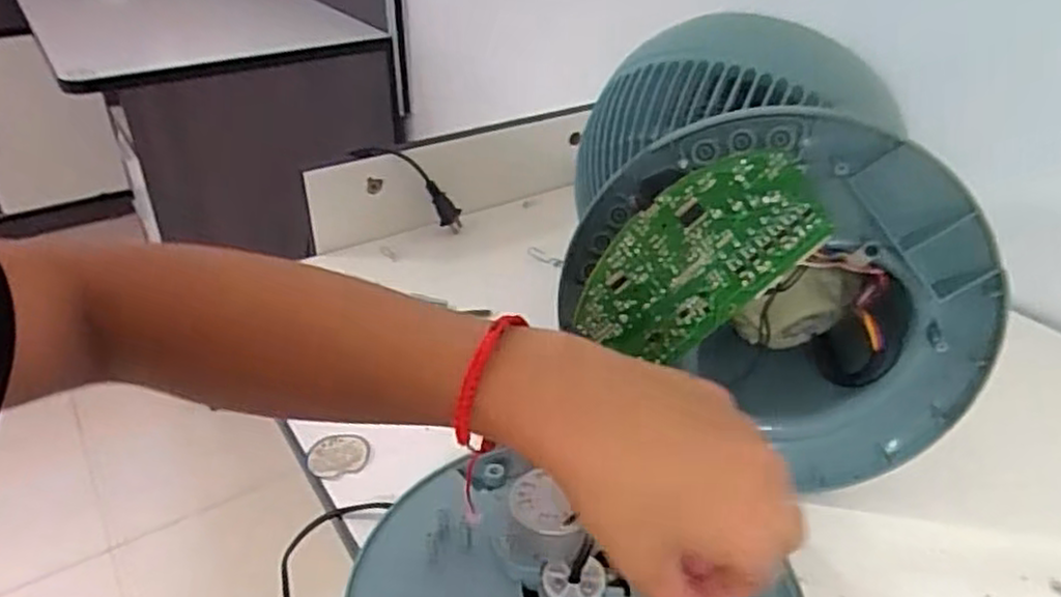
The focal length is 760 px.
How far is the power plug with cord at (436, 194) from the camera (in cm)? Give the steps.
Endpoints: (357, 148), (461, 227)
Real size ≈ 13.9 cm
Size in the image = √((461 - 357)² + (227 - 148)²) = 131 px
Distance from the camera = focal length × real size / size in the image = 760 × 13.9 / 131 = 80.6 cm
